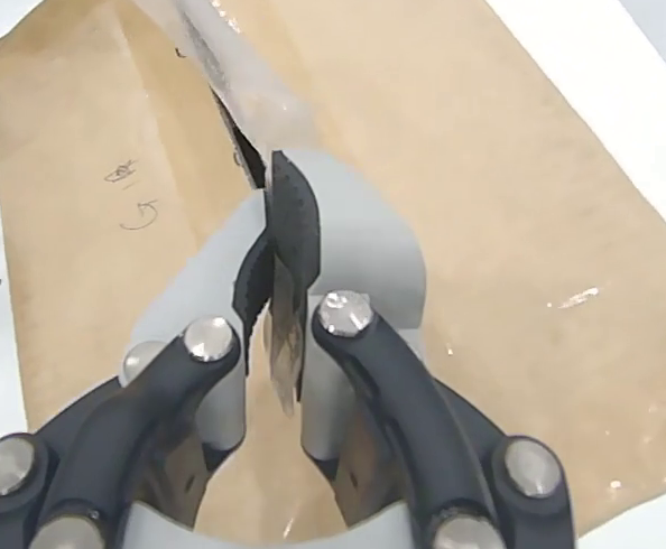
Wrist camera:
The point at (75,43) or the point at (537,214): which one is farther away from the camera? the point at (75,43)
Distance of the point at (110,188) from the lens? 22.2 centimetres
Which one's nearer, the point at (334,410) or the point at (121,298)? the point at (334,410)
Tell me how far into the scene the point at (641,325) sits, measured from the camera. 18.0 centimetres
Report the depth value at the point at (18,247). 22.9 centimetres
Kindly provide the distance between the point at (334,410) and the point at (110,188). 17.1 centimetres
